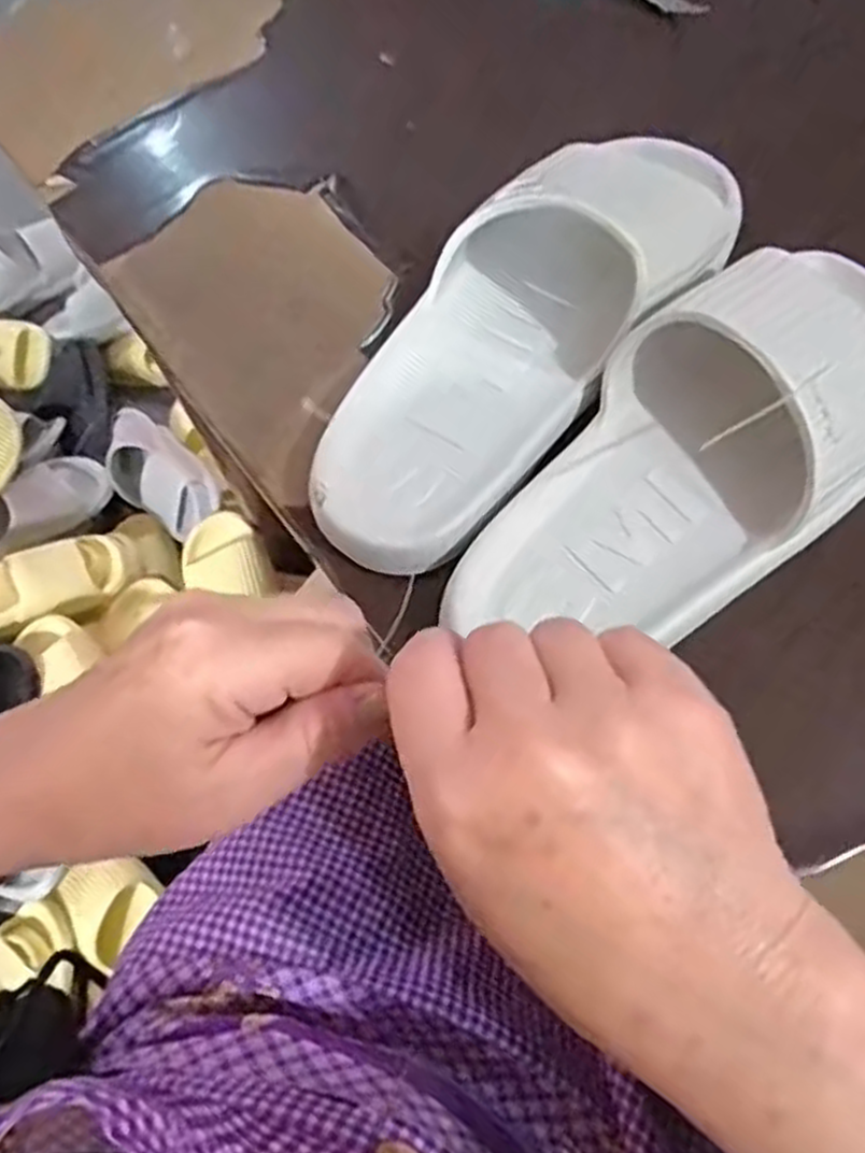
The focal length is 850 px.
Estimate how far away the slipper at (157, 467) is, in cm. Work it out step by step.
Opposite edges: (116, 414), (215, 512)
Real size across the line of sight ≈ 19.1 cm
Size in pixels = √((215 − 116)² + (512 − 414)²) = 139 px
Distance from the camera = focal length × real size / size in pixels = 850 × 19.1 / 139 = 116.8 cm
